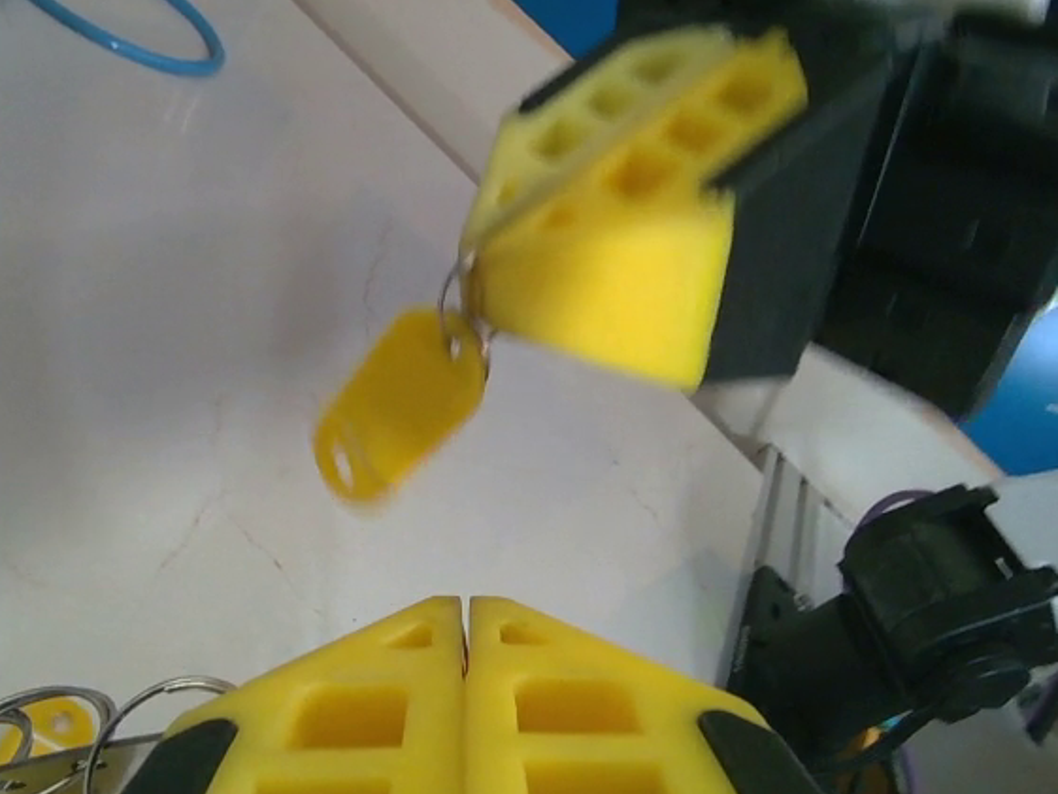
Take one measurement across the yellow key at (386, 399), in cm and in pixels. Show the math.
True size ≈ 1.9 cm
Opposite edges: (355, 372), (439, 445)
Apparent size = √((439 - 355)² + (445 - 372)²) = 111 px
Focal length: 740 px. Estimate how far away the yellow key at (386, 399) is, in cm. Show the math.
Depth = focal length · true size / apparent size = 740 · 1.9 / 111 = 12.7 cm
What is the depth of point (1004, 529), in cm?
34.3
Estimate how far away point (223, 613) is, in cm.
25.4
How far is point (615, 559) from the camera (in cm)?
41.6
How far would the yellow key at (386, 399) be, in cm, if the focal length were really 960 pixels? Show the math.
Depth = focal length · true size / apparent size = 960 · 1.9 / 111 = 16.4 cm
